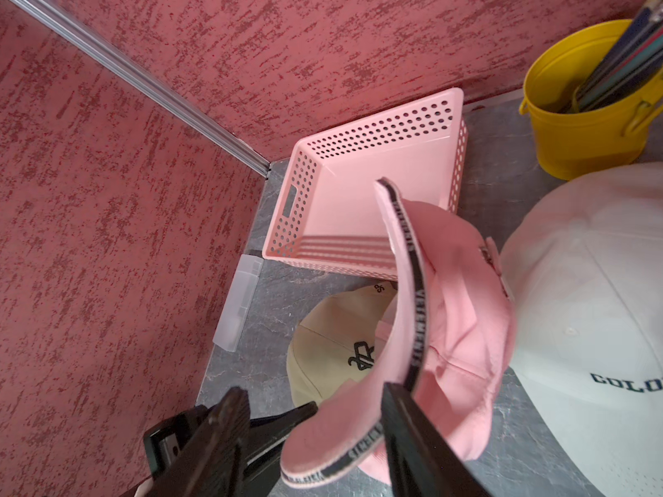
State whether the gripper appears to the left or right of the tan cap near <331, 347> in the photo.
Left
Is the tan cap near <331, 347> at a larger or smaller distance from the camera than the white cap near <608, 256>? Say farther or closer.
Farther
The white cap near <608, 256> is fixed in place; which horizontal direction should the tan cap near <331, 347> be shifted to reach it?
Right
with the tan cap near <331, 347> as reference, is the white cap near <608, 256> up or down in the image
Up
